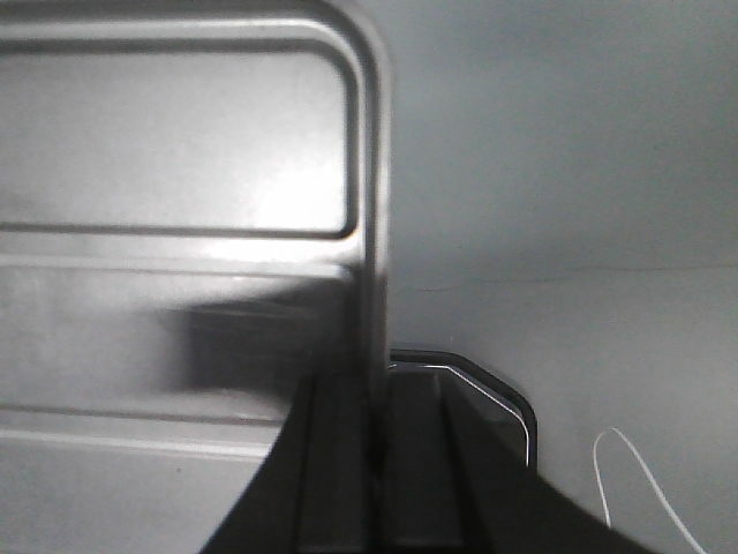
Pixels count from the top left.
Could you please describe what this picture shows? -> A close-up view from a gripper shows a shiny silver metal panel or tray with raised ridges on the left, a plain grey surface on the right, a black-edged object and a thin pale cord lower down, and blurry dark gripper parts at the bottom.
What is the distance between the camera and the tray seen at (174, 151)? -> ~130 millimeters
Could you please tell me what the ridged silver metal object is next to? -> It is next to a plain grey surface, which lies to its right.
